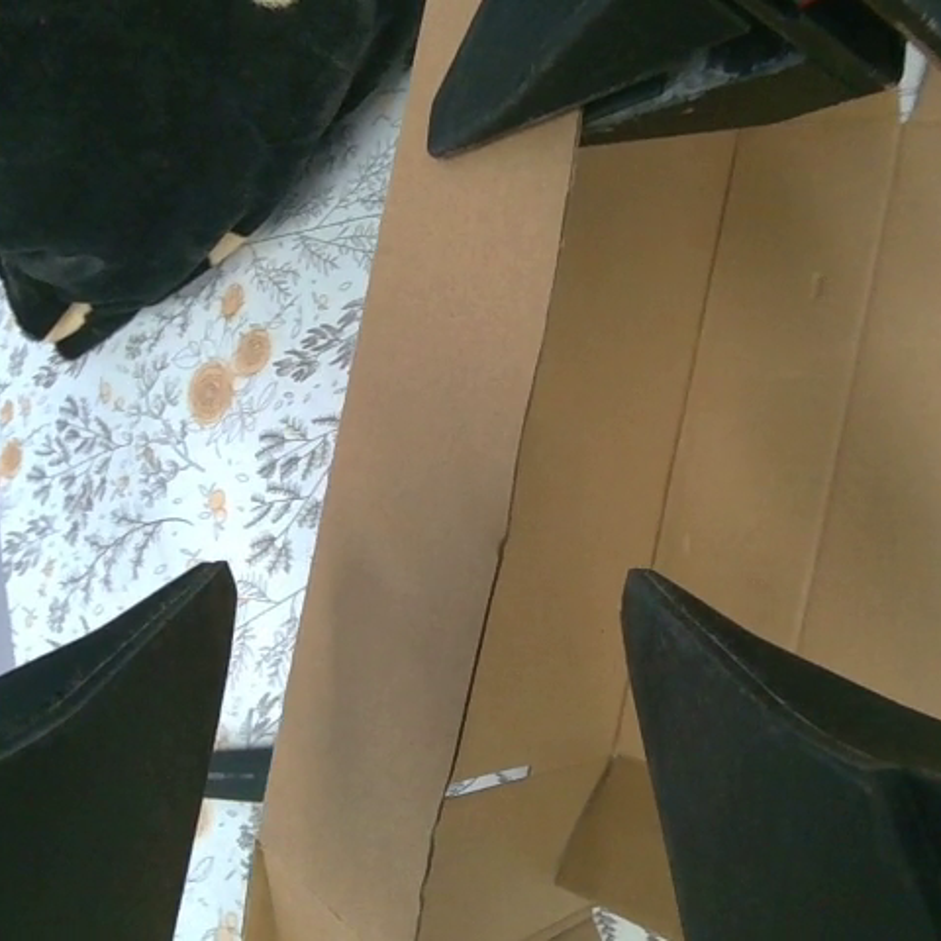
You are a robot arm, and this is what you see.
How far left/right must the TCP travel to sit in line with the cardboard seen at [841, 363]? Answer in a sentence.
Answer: The left/right displacement of the cardboard relative to the tool tip is 5.7 inches right.
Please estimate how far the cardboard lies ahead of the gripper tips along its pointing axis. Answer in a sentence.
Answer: Ignoring sideways offset, the cardboard is ahead of the fingertips along the gripper's pointing direction by 5.8 inches.
